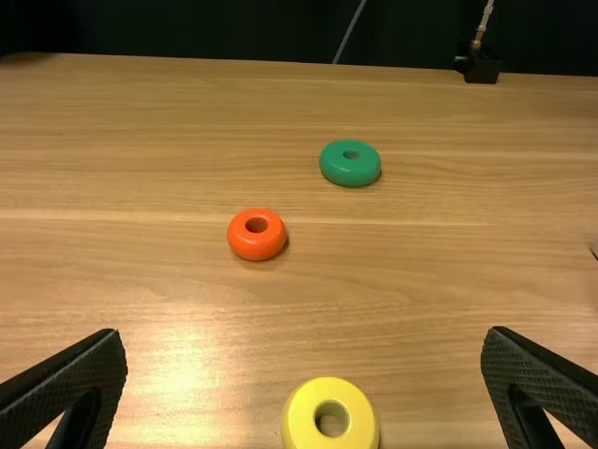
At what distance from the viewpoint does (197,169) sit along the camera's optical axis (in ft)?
1.176

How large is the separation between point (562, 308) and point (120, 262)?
12.26 inches

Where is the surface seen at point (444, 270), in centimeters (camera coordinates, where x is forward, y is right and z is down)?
(28.1, 10.8, 3.4)

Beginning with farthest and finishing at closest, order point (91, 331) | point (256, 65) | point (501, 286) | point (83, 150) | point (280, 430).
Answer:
point (256, 65) → point (83, 150) → point (501, 286) → point (91, 331) → point (280, 430)

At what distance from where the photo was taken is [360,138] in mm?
414

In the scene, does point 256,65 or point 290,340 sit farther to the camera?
point 256,65

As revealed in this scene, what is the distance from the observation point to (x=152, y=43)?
56.4 centimetres

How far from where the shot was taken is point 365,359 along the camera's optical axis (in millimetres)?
226

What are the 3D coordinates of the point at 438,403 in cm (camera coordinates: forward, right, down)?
(20.8, 7.7, 9.9)

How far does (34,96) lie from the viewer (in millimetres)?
450

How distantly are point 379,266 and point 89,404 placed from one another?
23.3 centimetres

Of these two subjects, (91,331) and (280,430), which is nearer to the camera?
(280,430)

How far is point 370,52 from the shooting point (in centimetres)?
58.3

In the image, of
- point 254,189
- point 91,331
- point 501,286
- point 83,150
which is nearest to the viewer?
point 91,331

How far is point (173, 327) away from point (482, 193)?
0.290 meters

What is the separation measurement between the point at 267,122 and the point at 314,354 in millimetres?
284

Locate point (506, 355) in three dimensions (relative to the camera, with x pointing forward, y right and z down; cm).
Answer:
(7.3, 4.0, 2.6)

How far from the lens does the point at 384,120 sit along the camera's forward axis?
17.62 inches

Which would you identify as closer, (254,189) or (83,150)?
(254,189)

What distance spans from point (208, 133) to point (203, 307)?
0.731 ft

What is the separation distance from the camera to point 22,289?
249 millimetres

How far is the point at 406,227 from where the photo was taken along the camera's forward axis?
313 mm

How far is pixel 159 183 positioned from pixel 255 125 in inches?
5.33
